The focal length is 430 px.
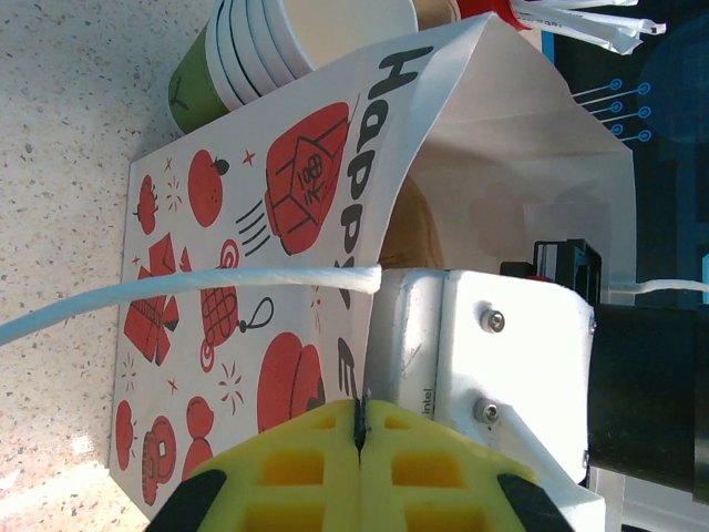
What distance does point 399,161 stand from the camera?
3.65 inches

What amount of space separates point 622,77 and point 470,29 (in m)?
0.76

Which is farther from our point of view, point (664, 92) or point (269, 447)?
point (664, 92)

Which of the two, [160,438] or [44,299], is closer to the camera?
[160,438]

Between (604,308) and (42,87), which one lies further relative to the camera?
(42,87)

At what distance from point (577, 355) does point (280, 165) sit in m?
0.11

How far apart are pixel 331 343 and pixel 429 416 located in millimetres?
29

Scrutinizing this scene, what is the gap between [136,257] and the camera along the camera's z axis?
10.30 inches

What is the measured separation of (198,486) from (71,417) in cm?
27.3

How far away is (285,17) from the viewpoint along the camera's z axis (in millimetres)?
177

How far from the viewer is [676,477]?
12.2 centimetres

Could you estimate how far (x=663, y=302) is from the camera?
67.0cm

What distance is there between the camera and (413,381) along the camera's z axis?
9.4cm

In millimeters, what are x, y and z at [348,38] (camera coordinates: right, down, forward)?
(-3, -122, 230)

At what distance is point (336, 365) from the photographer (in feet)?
0.34

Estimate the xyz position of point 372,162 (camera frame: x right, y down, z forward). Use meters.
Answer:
(0.004, -0.024, 0.100)

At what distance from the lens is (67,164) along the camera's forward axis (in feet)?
0.88
